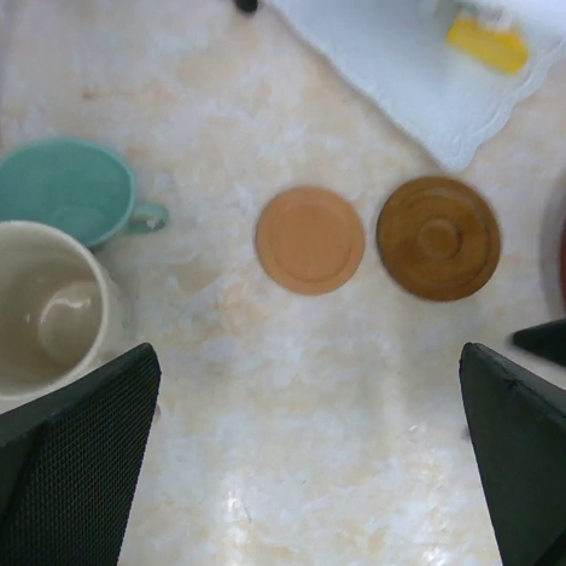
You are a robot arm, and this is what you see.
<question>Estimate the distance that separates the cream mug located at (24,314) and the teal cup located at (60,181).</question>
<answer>Approx. 0.100 m</answer>
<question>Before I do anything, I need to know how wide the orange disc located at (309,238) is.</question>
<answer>Approx. 0.089 m</answer>
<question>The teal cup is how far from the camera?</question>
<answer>Approx. 0.381 m</answer>
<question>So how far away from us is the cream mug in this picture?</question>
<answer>Approx. 0.360 m</answer>
